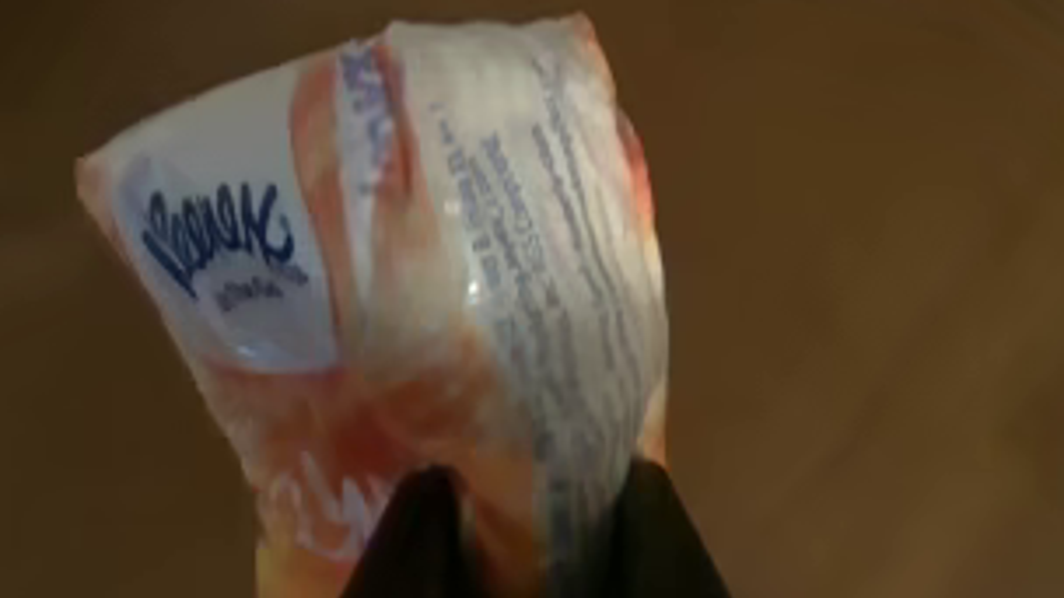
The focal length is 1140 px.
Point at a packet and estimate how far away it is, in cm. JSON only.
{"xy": [379, 211], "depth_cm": 8.2}
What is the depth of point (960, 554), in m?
0.344
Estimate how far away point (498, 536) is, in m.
0.079
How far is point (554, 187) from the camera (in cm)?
8.6
